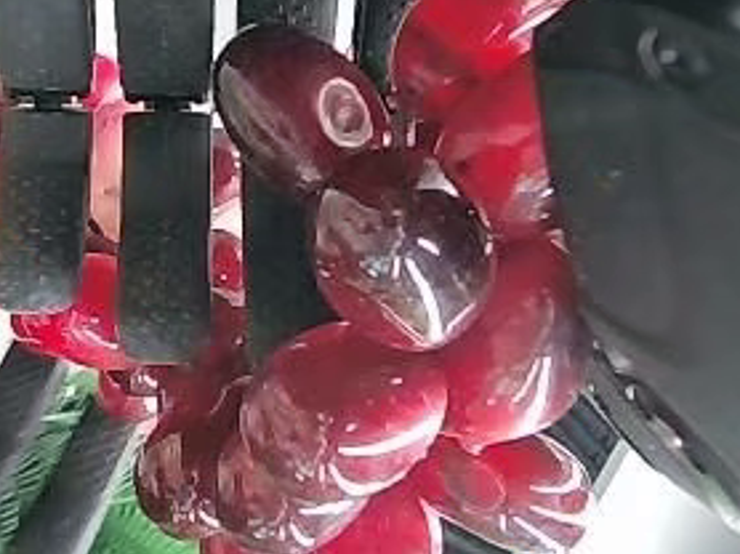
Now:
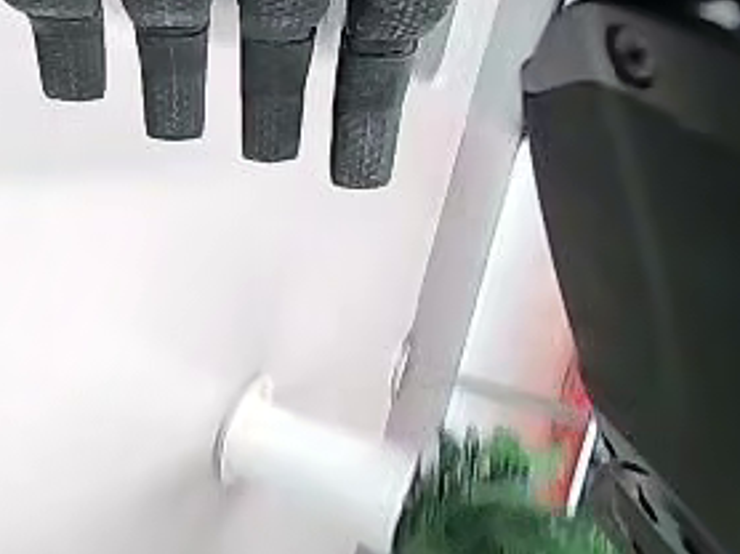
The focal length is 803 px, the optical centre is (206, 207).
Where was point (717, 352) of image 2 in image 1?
on the gripper
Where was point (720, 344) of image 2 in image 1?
on the gripper
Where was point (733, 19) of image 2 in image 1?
on the gripper
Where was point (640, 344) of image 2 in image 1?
on the gripper
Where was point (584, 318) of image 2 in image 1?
on the gripper
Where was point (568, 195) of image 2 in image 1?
on the gripper
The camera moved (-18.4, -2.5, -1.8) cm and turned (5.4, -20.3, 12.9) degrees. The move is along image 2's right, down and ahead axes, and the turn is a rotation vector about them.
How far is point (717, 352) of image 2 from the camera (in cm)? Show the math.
In image 1: it moves with the camera, so can't triangulate
Estimated depth ≈ 6.5 cm
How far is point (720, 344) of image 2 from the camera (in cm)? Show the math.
In image 1: it moves with the camera, so can't triangulate
Estimated depth ≈ 6.5 cm
